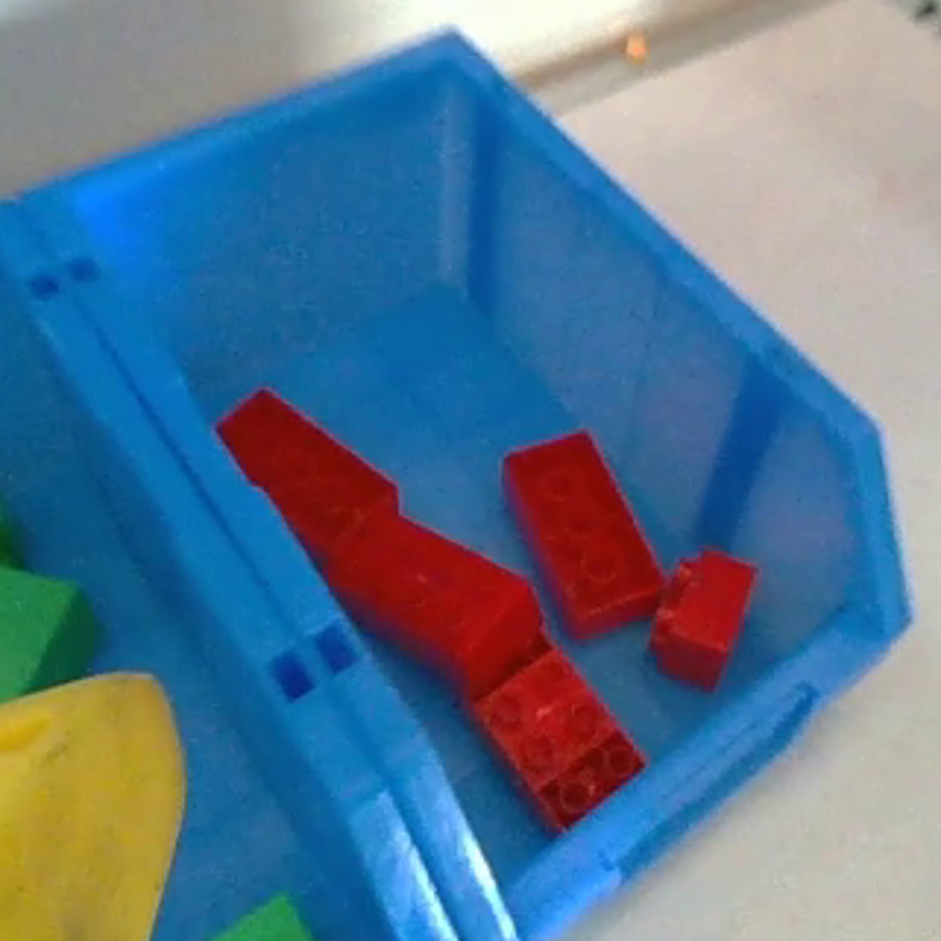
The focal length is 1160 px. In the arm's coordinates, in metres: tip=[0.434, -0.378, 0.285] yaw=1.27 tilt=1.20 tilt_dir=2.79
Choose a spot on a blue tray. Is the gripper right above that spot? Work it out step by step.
Blue tray: at (831, 482)
Where the gripper would land: below the image
Gap right in the image ≈ 0.078 m
Gap up in the image ≈ 0.143 m
Image right, in the arm's axes = (cos(yaw), sin(yaw)) = (cos(1.27), sin(1.27)) = (0.296, 0.955)
Image up, in the arm's axes = (-sin(yaw), cos(yaw)) = (-0.955, 0.296)
Move = gap right × image right + gap up × image up = 0.078 × (0.296, 0.955) + 0.143 × (-0.955, 0.296) = (-0.113, 0.117) m
New position = tip + move = (0.434, -0.378) + (-0.113, 0.117) = (0.321, -0.261) m
Distance to move = √((-0.113)² + 0.117²) = 0.163 m
Lined up (within 0.02 m)? 0.163 ≥ 0.02, so no
